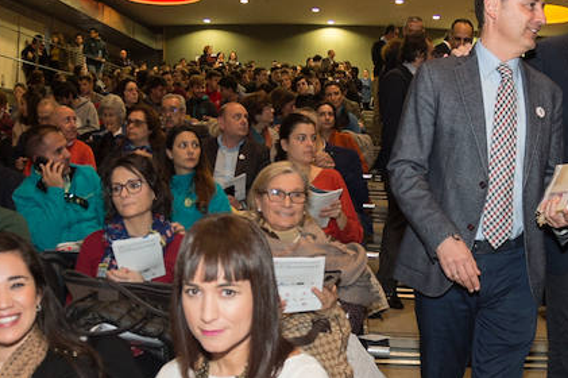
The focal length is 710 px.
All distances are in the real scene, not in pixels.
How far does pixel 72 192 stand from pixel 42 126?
0.45 m

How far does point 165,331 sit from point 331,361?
514 mm

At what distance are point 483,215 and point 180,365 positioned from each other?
1.12m

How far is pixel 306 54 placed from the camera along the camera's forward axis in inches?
930

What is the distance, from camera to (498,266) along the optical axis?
223cm

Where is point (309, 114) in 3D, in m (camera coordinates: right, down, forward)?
(0.15, -0.43, 4.16)

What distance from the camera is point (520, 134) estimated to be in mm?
2264

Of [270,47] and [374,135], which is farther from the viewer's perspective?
[270,47]

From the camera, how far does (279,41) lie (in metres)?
23.6

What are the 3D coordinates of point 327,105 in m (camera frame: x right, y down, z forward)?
(0.40, -0.76, 6.65)

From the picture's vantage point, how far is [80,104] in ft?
27.1

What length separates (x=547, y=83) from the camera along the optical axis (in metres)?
2.33

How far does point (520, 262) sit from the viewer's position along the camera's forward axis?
7.38ft

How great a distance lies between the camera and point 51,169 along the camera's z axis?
4.17 meters

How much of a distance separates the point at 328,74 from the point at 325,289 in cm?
1308

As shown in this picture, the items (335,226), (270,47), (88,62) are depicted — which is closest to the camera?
(335,226)

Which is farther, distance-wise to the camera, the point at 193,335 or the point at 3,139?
the point at 3,139

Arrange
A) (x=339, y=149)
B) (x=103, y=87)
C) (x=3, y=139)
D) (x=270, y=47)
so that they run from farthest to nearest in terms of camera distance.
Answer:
(x=270, y=47)
(x=103, y=87)
(x=3, y=139)
(x=339, y=149)

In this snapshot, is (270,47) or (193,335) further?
(270,47)

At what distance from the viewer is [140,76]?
10272 millimetres

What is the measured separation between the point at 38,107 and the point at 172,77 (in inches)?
209

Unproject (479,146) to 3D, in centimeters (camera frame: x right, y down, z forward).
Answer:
(61, -13, 221)

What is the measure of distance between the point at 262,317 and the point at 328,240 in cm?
162
